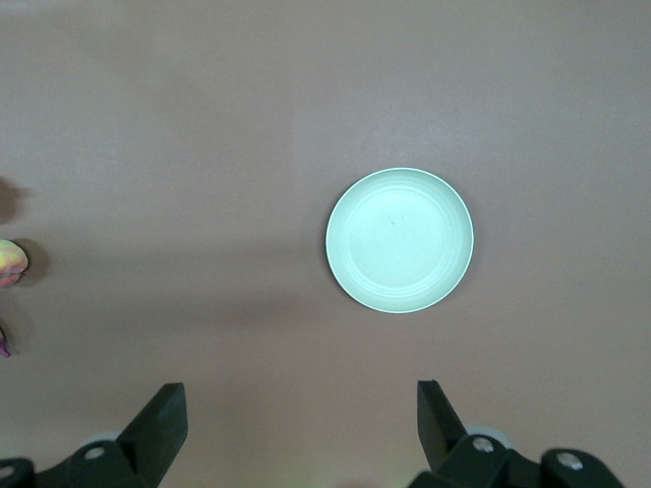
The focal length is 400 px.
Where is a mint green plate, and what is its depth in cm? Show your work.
Location: (399, 239)
Edges: (326, 240), (473, 240)
Span in the image = 473 - 326 = 147 px
Real span ~ 22.4 cm
Distance = focal length * real span / span in the image = 400 * 22.4 / 147 = 61.0 cm
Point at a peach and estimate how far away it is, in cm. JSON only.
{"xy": [11, 262], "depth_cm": 59.6}
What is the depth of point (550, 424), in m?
0.656
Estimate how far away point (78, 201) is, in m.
0.625
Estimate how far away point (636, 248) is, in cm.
60.7
